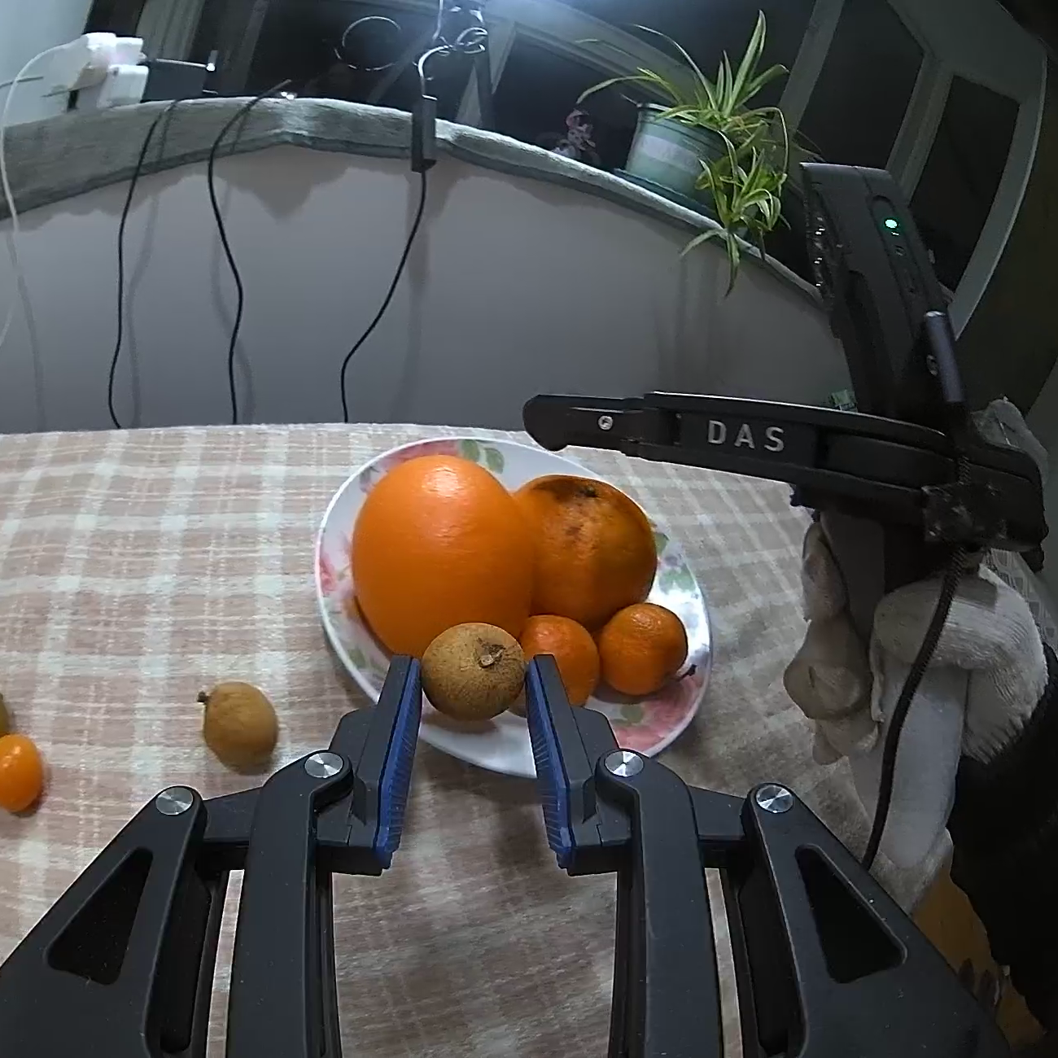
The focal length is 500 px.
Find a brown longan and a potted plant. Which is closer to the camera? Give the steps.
Brown longan: pixel (474, 671), depth ≈ 11.4 cm
Potted plant: pixel (688, 146), depth ≈ 38.9 cm
Comparison: 11.4 < 38.9
Answer: brown longan
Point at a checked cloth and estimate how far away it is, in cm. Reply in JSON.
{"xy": [76, 570], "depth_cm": 17.3}
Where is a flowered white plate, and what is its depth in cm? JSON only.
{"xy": [681, 574], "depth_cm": 23.7}
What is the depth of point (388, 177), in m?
0.326
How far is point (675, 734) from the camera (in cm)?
16.6
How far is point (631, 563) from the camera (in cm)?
19.3
